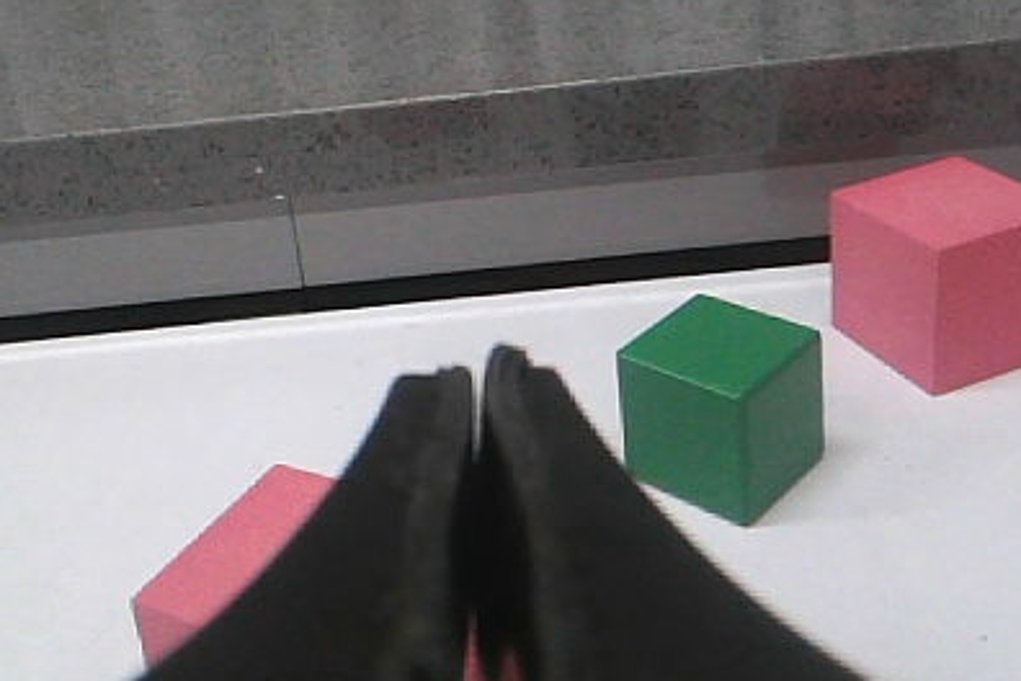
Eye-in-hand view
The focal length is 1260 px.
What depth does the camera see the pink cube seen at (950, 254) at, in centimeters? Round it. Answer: approx. 44 cm
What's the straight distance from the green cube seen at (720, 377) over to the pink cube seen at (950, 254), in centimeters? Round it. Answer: approx. 10 cm
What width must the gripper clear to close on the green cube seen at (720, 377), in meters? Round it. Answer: approx. 0.07 m
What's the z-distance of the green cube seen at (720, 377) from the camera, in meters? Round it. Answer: approx. 0.40 m
